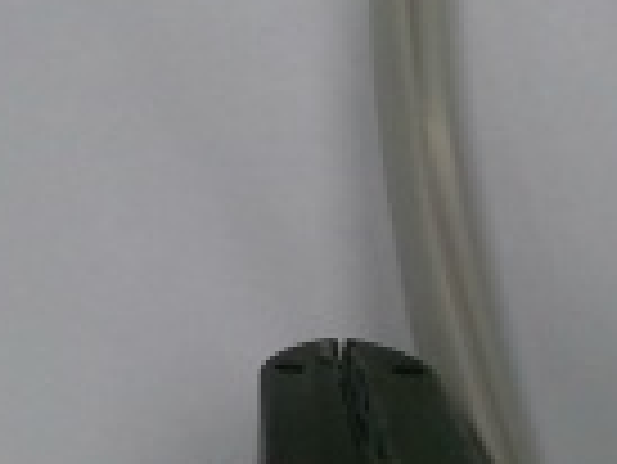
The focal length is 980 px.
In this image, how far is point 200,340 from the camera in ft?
0.418

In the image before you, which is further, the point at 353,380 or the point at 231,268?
the point at 231,268

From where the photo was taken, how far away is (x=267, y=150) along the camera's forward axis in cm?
14.1

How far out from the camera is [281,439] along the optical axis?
0.081 metres

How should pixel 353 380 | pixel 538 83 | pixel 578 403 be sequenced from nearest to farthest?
pixel 353 380 → pixel 578 403 → pixel 538 83

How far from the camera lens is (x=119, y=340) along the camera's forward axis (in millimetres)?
127

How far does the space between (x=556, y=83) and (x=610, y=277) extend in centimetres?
3.1

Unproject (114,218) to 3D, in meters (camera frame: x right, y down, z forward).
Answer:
(-0.027, -0.002, 0.136)

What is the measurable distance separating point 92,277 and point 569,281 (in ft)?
0.209

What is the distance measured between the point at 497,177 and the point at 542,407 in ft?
0.113

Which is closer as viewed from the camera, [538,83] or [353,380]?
[353,380]

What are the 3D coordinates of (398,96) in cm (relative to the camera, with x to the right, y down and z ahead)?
(1.2, -1.9, 14.3)

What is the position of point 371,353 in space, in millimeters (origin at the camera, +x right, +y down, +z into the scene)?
(6, 12, 95)

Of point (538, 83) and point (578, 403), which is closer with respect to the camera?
point (578, 403)

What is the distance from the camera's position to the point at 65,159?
14.1 centimetres

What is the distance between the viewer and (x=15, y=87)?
147 mm

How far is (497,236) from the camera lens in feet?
0.443

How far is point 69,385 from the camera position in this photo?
0.124 metres

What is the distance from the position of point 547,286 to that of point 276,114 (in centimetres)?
4.5

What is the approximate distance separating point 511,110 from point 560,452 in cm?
5.3

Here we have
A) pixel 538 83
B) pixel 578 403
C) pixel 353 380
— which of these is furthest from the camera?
pixel 538 83

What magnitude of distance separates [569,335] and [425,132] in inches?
1.35

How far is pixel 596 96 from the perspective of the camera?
146 millimetres
